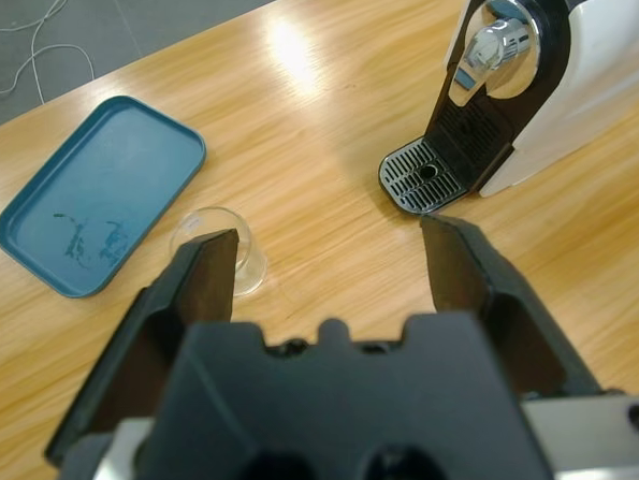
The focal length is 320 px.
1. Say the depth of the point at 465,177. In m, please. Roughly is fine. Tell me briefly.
0.34 m or so.
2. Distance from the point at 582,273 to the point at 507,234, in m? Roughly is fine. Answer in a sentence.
They're about 0.09 m apart.
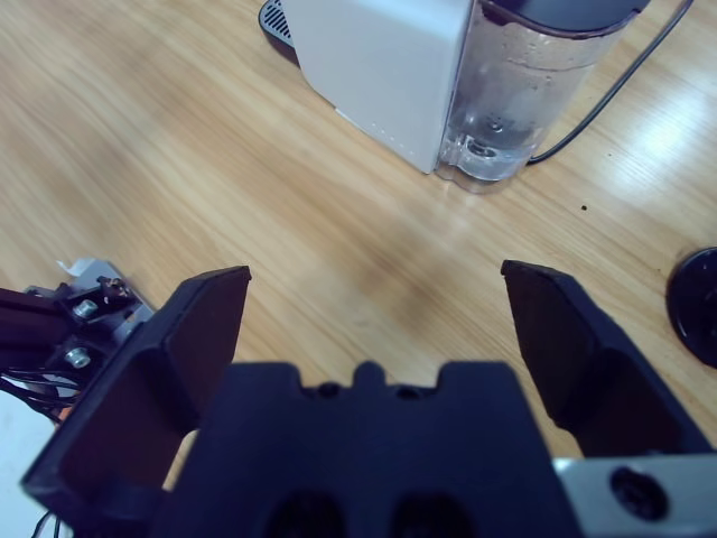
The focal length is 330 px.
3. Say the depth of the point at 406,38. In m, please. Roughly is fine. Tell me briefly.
0.21 m or so.
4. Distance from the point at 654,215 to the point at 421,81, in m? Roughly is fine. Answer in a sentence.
They're about 0.25 m apart.
